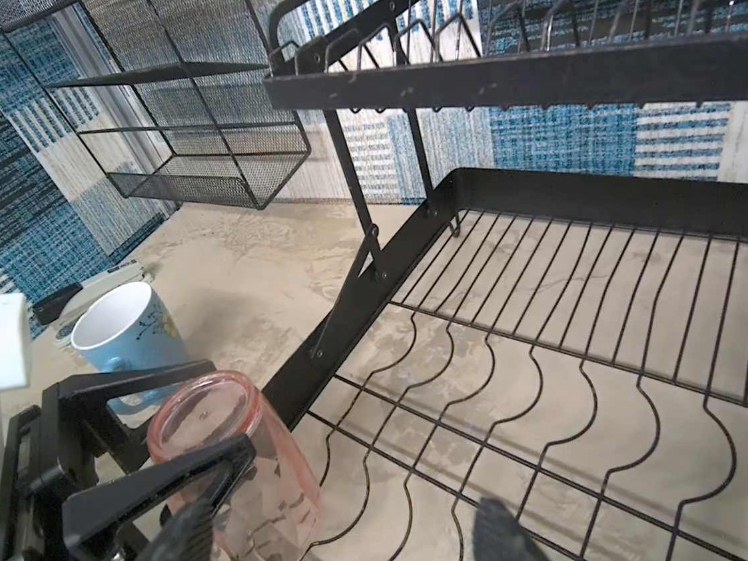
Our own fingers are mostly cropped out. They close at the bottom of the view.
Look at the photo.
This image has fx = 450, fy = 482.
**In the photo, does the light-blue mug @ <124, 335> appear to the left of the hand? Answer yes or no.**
Yes

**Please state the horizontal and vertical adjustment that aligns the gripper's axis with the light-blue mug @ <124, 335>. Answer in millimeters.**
Go 200 millimeters to the left and 140 millimeters down.

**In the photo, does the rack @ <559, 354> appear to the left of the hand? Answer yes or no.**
No

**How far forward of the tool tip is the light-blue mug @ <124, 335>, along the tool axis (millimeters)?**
That'd be 278 millimeters.

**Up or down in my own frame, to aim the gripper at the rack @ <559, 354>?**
In the gripper frame, the vertical direction toward the rack @ <559, 354> is down.

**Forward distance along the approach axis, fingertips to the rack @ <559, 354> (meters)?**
Still 0.231 meters.

